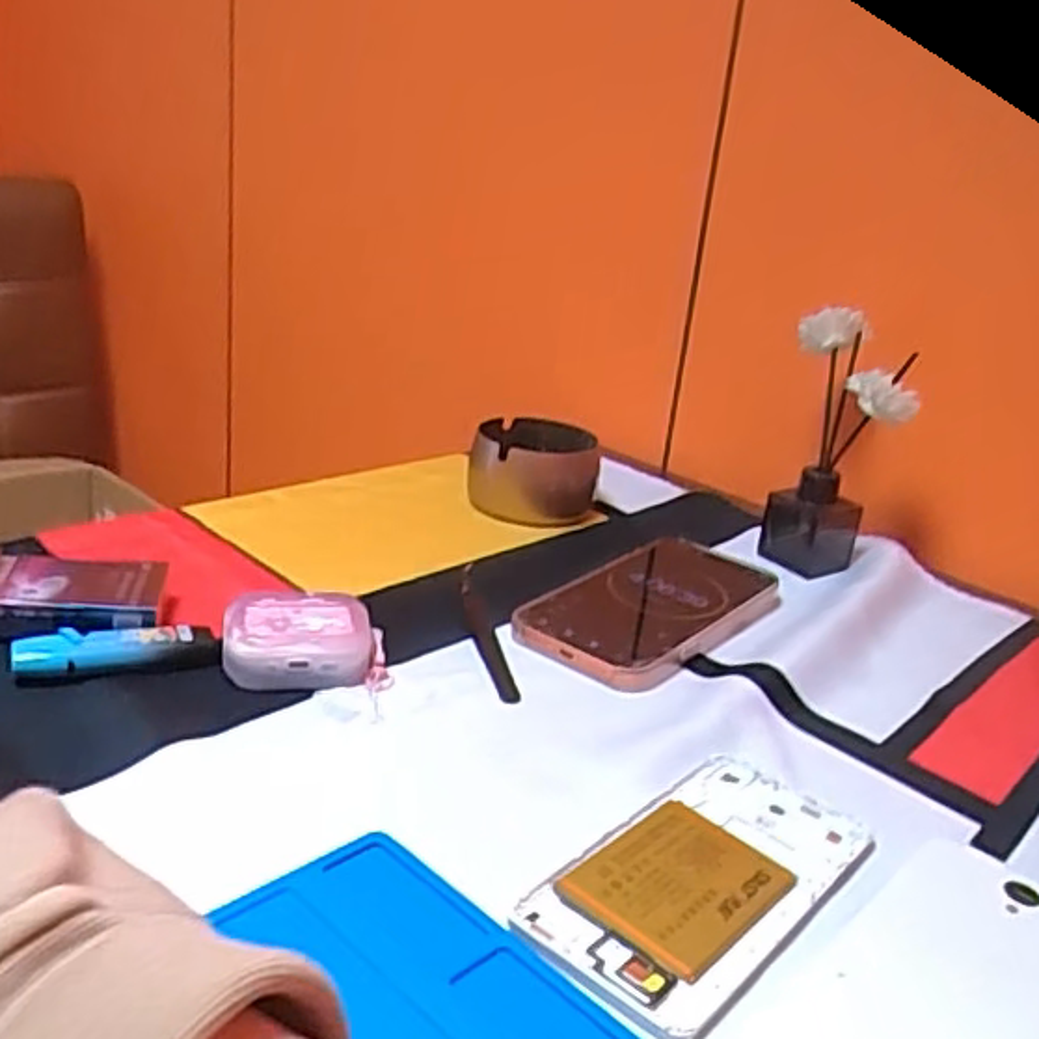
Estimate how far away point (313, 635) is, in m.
0.466
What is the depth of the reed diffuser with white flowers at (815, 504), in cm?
65.3
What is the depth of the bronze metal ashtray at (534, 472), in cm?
71.2
